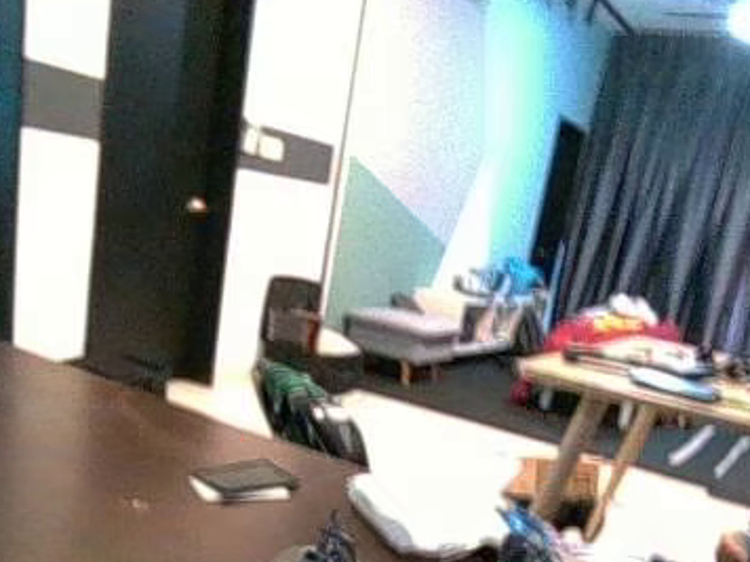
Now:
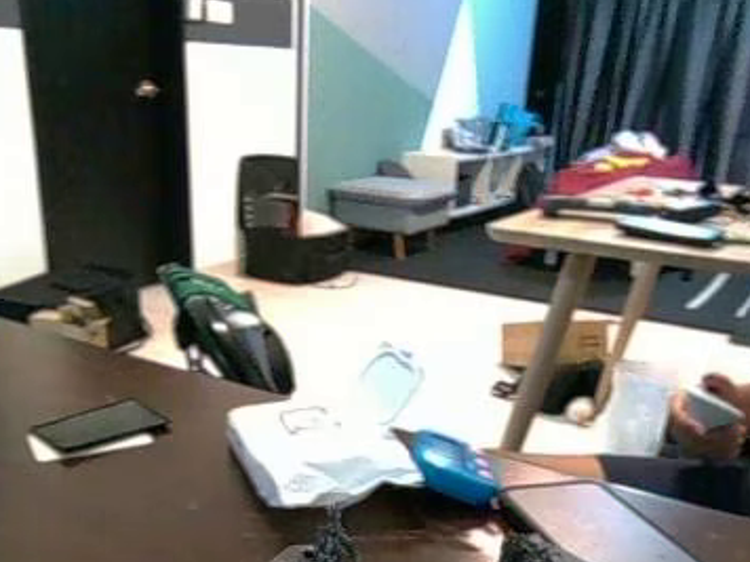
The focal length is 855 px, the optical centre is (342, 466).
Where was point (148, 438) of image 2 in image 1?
[285, 492]
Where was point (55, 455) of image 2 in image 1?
[216, 495]
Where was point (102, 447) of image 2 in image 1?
[251, 494]
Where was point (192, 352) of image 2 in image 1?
[285, 435]
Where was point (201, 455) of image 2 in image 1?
[331, 508]
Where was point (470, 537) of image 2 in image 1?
out of view
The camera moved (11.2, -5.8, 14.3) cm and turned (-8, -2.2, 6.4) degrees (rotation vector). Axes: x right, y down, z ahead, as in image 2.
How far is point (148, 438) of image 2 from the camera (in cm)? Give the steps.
Same point in image 1: (285, 492)
Lens distortion: small
Corrected for the turn = (285, 492) rotated by (8, 2.2, -6.4) degrees = (314, 377)
Shift in x = 314 - 148 = 166 px
Pixels from centre = 314 - 342 = -28 px
Depth = (focal length * move right - pixels from centre * move ahead) / shift = (855 * 11.2 - (-28) * 14.3) / 166 = (9576 - (-400.4)) / 166 = 9976.4 / 166 = 60.1 cm
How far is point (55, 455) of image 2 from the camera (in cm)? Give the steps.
Same point in image 1: (216, 495)
Lens distortion: small
Corrected for the turn = (216, 495) rotated by (8, 2.2, -6.4) degrees = (246, 388)
Shift in x = 246 - 55 = 191 px
Pixels from centre = 246 - 342 = -96 px
Depth = (focal length * move right - pixels from centre * move ahead) / shift = (855 * 11.2 - (-96) * 14.3) / 191 = (9576 - (-1372.8)) / 191 = 10948.8 / 191 = 57.3 cm
